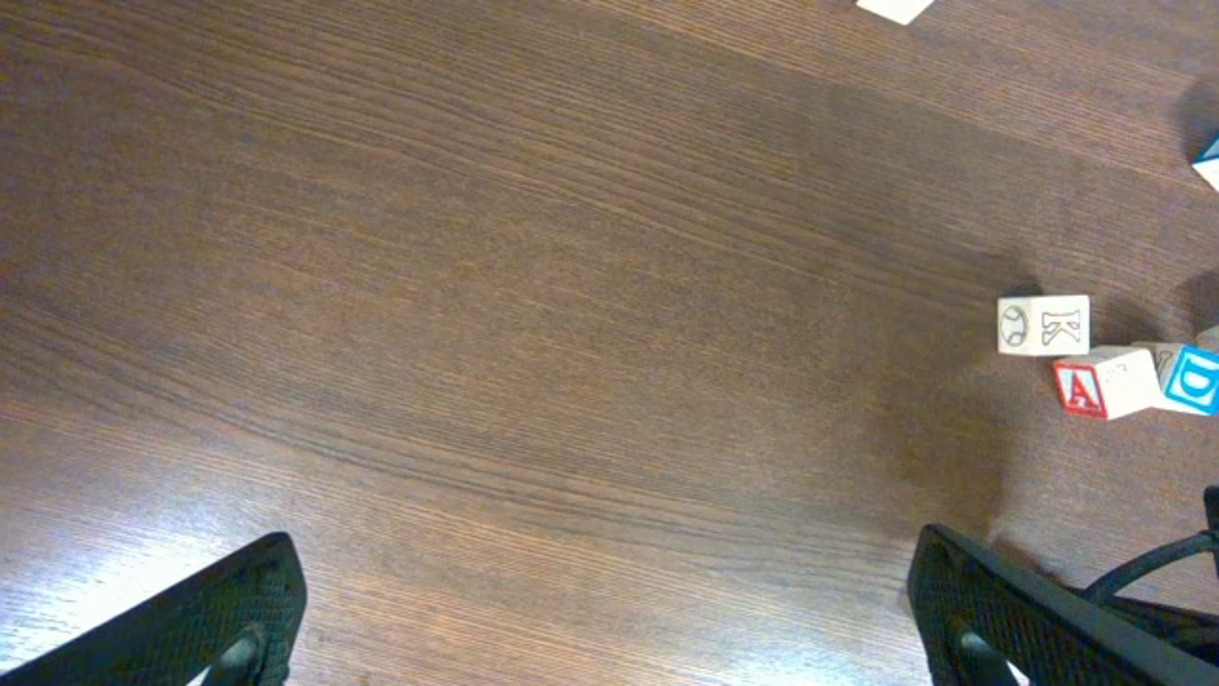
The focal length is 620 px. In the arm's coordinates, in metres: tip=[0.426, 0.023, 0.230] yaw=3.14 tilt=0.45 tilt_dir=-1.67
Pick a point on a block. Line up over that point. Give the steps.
Block: at (1048, 321)
Where the gripper would land: (588, 403)
Gap right in the image ≈ 0.235 m
Gap up in the image ≈ 0.046 m
Image right, in the arm's axes = (cos(yaw), sin(yaw)) = (cos(3.14), sin(3.14)) = (-1.000, 0.002)
Image up, in the arm's axes = (-sin(yaw), cos(yaw)) = (-0.002, -1.000)
Move = gap right × image right + gap up × image up = 0.235 × (-1.000, 0.002) + 0.046 × (-0.002, -1.000) = (-0.235, -0.046) m
Target = tip + move = (0.426, 0.023) + (-0.235, -0.046) = (0.191, -0.023) m
Distance to move = √((-0.235)² + (-0.046)²) = 0.239 m
Already lined up (within 0.02 m)? 0.239 ≥ 0.02, so no
